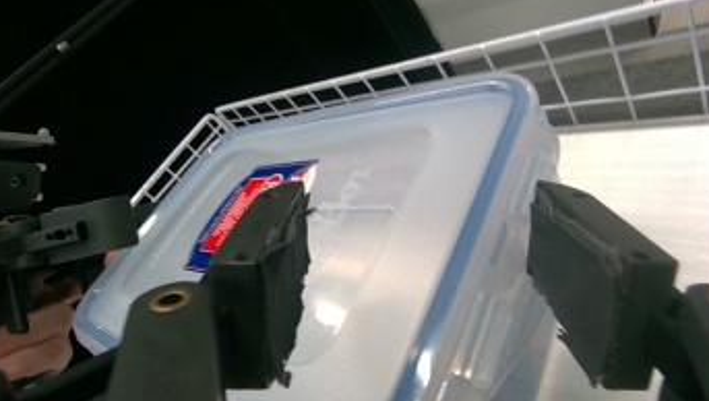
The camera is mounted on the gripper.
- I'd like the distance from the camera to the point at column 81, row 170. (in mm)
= 1071
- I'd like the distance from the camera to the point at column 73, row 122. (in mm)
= 1054
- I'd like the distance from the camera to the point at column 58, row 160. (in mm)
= 1042
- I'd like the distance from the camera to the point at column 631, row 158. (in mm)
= 406
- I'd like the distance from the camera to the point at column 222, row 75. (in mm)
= 1278
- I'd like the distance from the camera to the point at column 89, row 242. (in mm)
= 222
